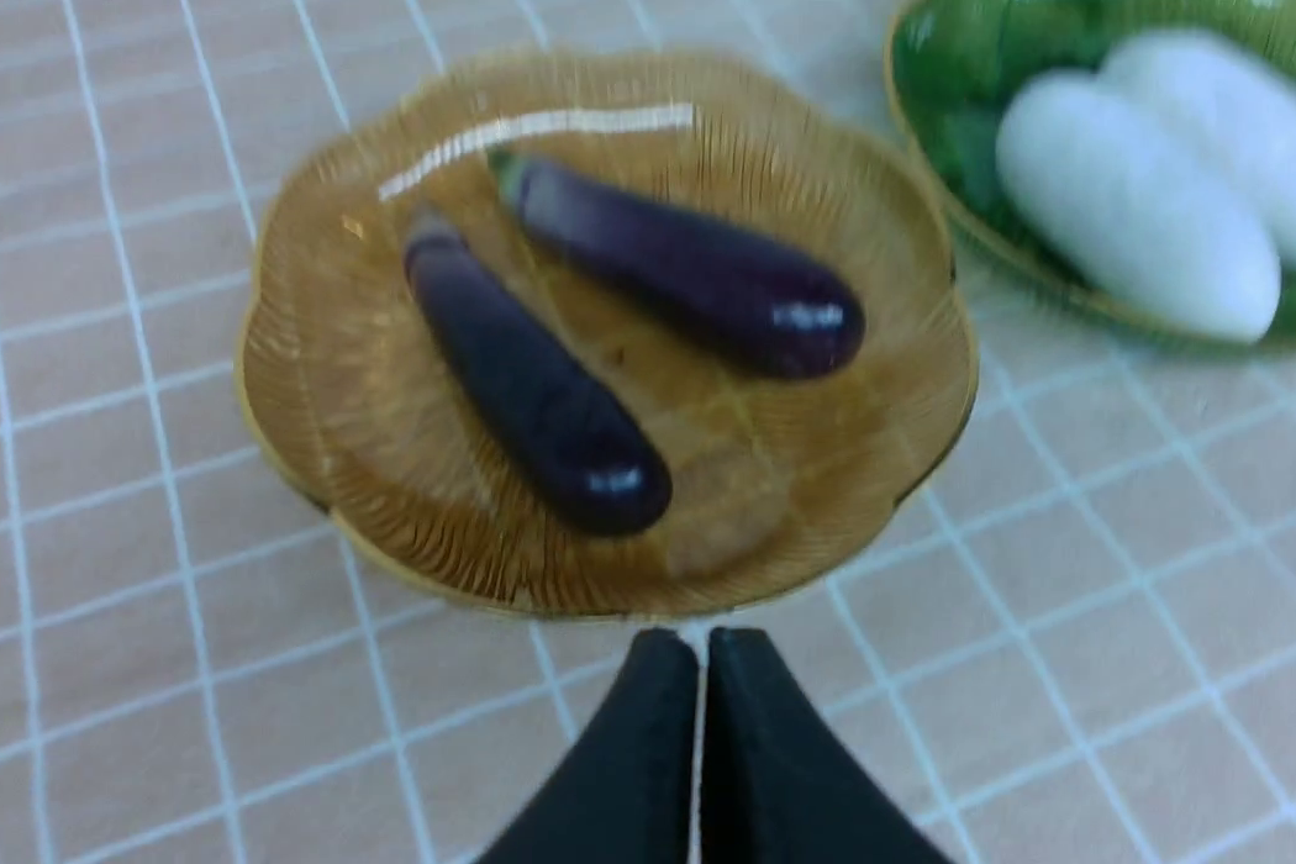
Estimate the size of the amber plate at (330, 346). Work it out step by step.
True span ≈ 24.4 cm
Edge pixels: (244, 331), (973, 339)
Span in the image = √((973 - 244)² + (339 - 331)²) = 729 px
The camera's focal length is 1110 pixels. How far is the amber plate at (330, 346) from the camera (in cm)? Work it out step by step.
Distance from the camera = focal length · true span / span in the image = 1110 · 24.4 / 729 = 37.2 cm
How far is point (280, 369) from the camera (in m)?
0.361
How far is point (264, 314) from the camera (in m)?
0.368
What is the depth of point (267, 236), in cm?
38.1
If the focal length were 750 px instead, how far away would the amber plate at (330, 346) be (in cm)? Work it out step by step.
Distance from the camera = focal length · true span / span in the image = 750 · 24.4 / 729 = 25.1 cm
